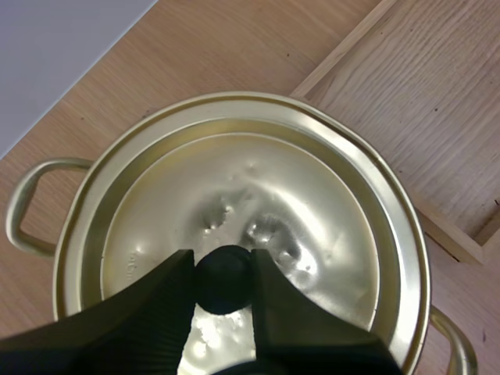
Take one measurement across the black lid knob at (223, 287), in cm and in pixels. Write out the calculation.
True span ≈ 2.7 cm
Edge pixels: (223, 246), (223, 315)
Span in pixels = 315 - 246 = 69 px
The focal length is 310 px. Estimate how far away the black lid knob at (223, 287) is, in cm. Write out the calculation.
Depth = focal length * true span / span in pixels = 310 * 2.7 / 69 = 12.1 cm
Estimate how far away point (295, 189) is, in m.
0.140
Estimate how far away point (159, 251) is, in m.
0.146
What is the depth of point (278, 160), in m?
0.142
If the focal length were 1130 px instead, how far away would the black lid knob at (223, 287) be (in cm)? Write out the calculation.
Depth = focal length * true span / span in pixels = 1130 * 2.7 / 69 = 44.2 cm
